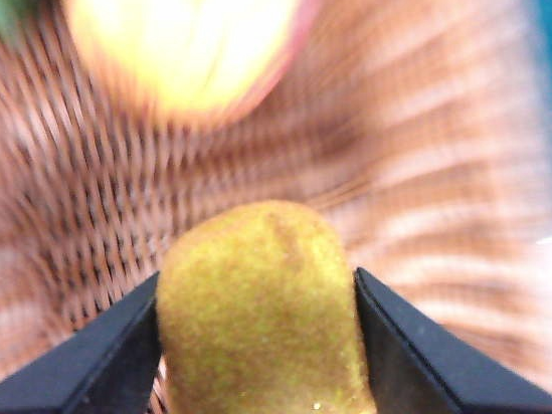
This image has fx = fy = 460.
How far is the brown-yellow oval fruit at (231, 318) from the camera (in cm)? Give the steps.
Physical size ≈ 4.3 cm
Endpoints: (159, 328), (354, 302)
Size in pixels = √((354 − 159)² + (328 − 302)²) = 197 px
Depth = focal length × physical size ÷ size in pixels = 460 × 4.3 ÷ 197 = 10.0 cm
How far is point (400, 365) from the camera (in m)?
0.089
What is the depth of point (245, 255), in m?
0.099
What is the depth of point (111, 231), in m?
0.176
